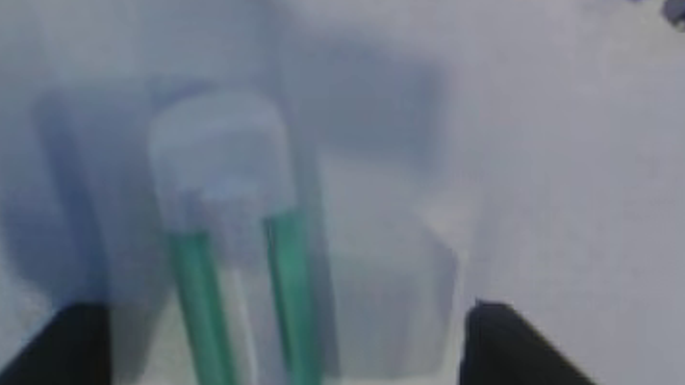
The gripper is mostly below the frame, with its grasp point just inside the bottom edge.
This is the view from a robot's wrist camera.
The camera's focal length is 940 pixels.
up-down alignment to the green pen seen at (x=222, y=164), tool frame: 3.2 cm up
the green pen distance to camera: 10.2 cm
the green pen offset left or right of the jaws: 0.7 cm to the left
